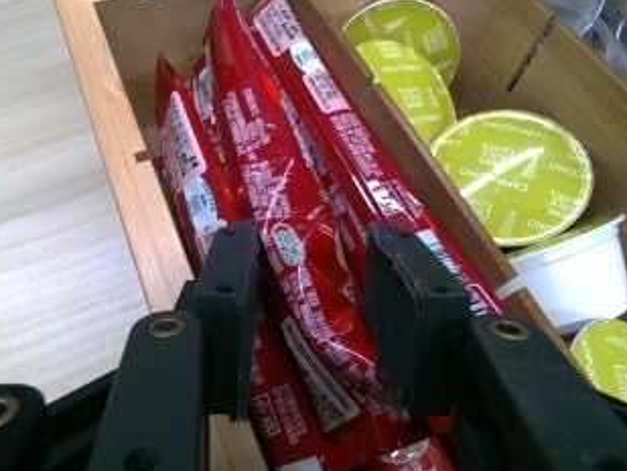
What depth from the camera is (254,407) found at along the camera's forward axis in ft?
0.315

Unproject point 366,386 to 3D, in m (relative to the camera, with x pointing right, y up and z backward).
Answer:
(0.010, -0.028, -0.083)

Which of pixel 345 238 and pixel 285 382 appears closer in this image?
pixel 285 382

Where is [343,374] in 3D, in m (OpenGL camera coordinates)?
(0.006, -0.027, -0.085)

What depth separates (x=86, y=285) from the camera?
0.173 meters

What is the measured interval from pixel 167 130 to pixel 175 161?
0.39 inches

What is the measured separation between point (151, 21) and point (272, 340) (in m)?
0.130

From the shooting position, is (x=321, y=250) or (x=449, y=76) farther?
(x=449, y=76)

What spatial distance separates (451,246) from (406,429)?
0.050m

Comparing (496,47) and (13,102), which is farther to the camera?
(13,102)

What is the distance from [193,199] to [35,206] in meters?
0.121

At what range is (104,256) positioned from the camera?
17.9 cm

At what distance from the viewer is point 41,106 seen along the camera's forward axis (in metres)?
0.213

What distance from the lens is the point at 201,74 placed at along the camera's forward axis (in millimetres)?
168

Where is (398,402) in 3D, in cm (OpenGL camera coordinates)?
(1.5, -2.9, -7.8)

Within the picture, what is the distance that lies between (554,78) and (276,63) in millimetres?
95

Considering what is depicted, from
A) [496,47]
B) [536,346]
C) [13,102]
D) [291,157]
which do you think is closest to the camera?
[536,346]

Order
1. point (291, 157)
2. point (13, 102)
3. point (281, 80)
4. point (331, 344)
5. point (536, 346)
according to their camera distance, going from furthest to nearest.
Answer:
point (13, 102), point (281, 80), point (291, 157), point (331, 344), point (536, 346)

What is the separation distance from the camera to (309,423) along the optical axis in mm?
96

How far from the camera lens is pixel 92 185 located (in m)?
0.194

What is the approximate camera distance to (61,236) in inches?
7.16

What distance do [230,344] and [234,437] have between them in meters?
0.023

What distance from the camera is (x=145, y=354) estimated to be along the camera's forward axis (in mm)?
59
